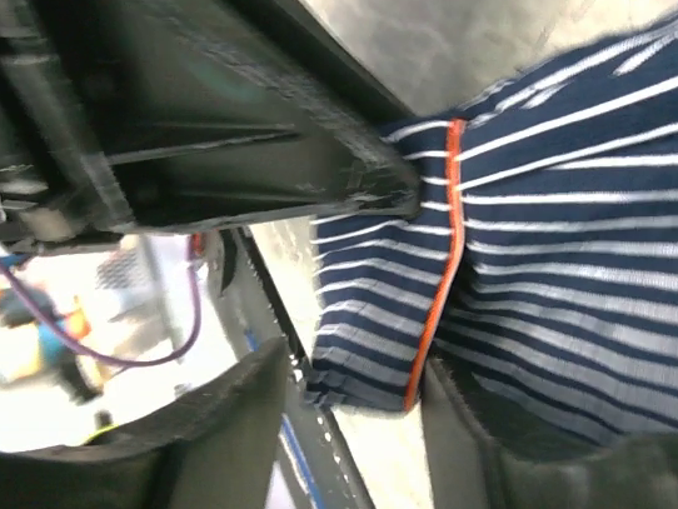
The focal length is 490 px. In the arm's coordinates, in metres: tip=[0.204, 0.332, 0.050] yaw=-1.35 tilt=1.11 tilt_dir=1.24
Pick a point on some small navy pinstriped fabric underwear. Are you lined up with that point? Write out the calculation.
Small navy pinstriped fabric underwear: at (577, 259)
Going straight down, the gripper lands at: (351, 349)
Error right in the picture ~ 0.051 m
Error up in the picture ~ 0.039 m
Picture right, in the arm's axes = (cos(yaw), sin(yaw)) = (cos(-1.35), sin(-1.35)) = (0.219, -0.976)
Picture up, in the arm's axes = (-sin(yaw), cos(yaw)) = (0.976, 0.219)
Move = error right * picture right + error up * picture up = 0.051 * (0.219, -0.976) + 0.039 * (0.976, 0.219) = (0.049, -0.041) m
Goal = tip + move = (0.204, 0.332) + (0.049, -0.041) = (0.253, 0.291) m
Distance to move = sqrt(0.049**2 + (-0.041)**2) = 0.064 m
Lined up (within 0.02 m)? 0.064 >= 0.02, so no
